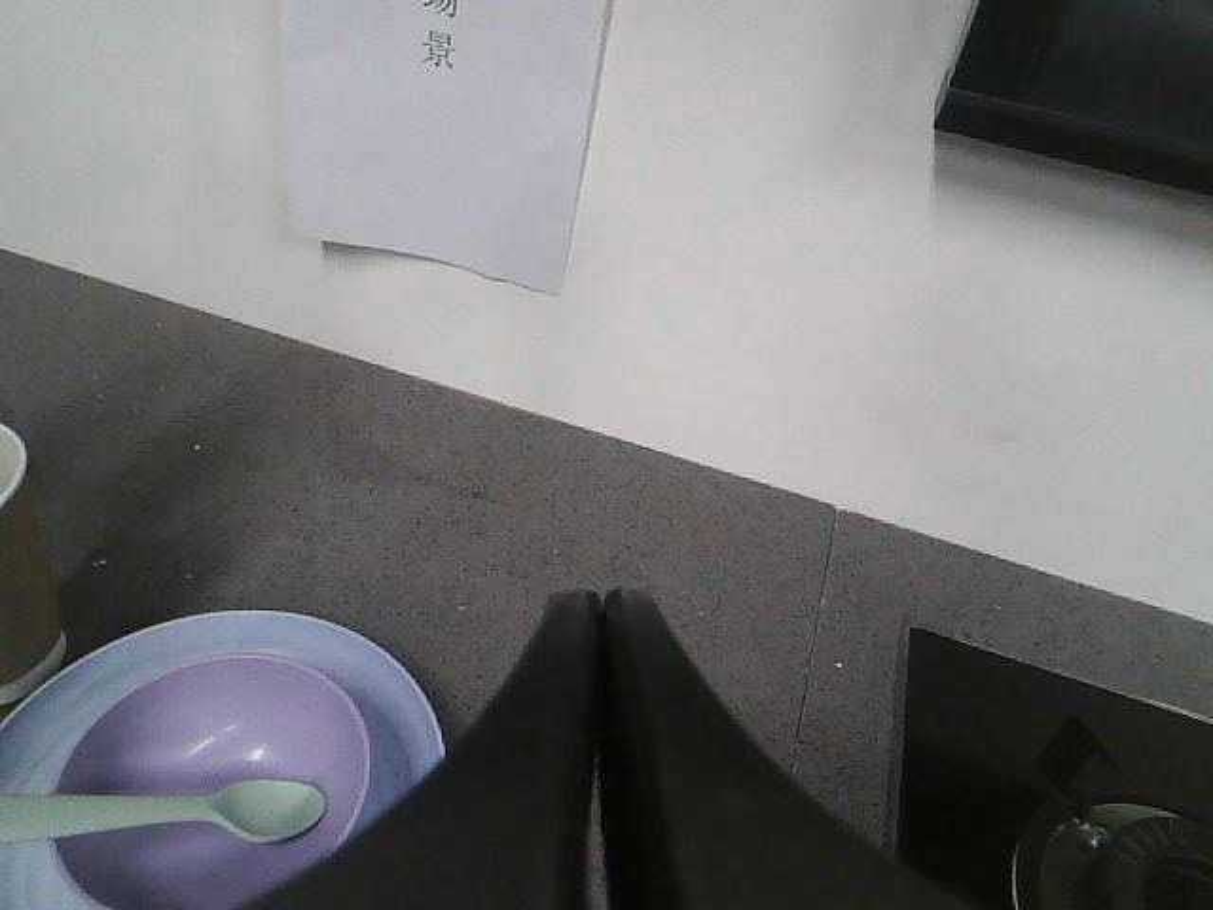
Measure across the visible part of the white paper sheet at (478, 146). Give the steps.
Real span ≈ 21.6 cm
Opposite edges: (285, 146), (586, 146)
Apparent span = 586 − 285 = 301 px
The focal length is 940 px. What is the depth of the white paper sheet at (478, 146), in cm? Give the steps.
Depth = focal length × real span / apparent span = 940 × 21.6 / 301 = 67.5 cm
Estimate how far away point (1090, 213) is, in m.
0.557
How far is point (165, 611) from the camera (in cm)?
56.7
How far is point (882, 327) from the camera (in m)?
0.637
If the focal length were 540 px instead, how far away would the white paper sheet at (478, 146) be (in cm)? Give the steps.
Depth = focal length × real span / apparent span = 540 × 21.6 / 301 = 38.8 cm
